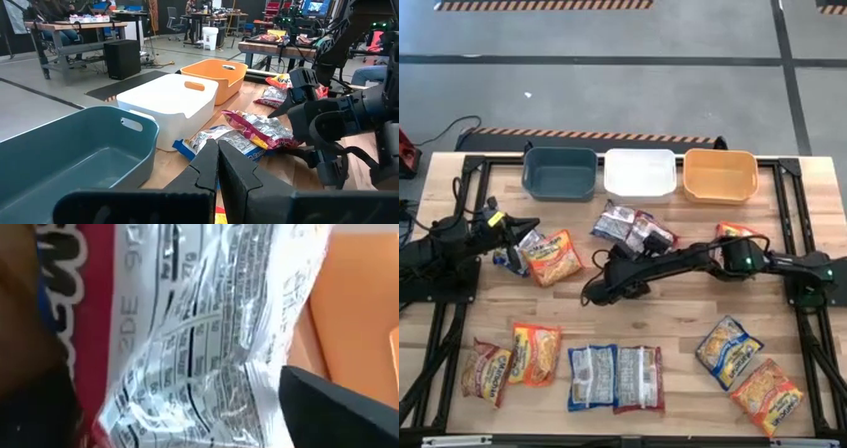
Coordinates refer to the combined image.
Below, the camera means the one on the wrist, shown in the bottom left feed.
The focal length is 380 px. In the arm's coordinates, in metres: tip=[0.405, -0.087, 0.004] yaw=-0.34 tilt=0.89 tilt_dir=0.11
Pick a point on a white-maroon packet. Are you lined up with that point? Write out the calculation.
White-maroon packet: pixel (208, 307)
Where the gripper would land if it went straight down: (182, 381)
Offset right in the picture ≈ -0.020 m (measured in the arm's xy plane; from this camera angle, the point appears right of the landing spot)
Offset up in the picture ≈ 0.021 m
Picture right, in the arm's axes = (cos(yaw), sin(yaw)) = (cos(-0.34), sin(-0.34)) = (0.943, -0.333)
Picture up, in the arm's axes = (-sin(yaw), cos(yaw)) = (0.333, 0.943)
Move = offset right × picture right + offset up × picture up = -0.020 × (0.943, -0.333) + 0.021 × (0.333, 0.943) = (-0.012, 0.026) m
Goal = tip + move = (0.405, -0.087) + (-0.012, 0.026) = (0.393, -0.061) m
Distance to move = √((-0.012)² + 0.026²) = 0.029 m
Lined up (within 0.02 m)? 0.029 ≥ 0.02, so no
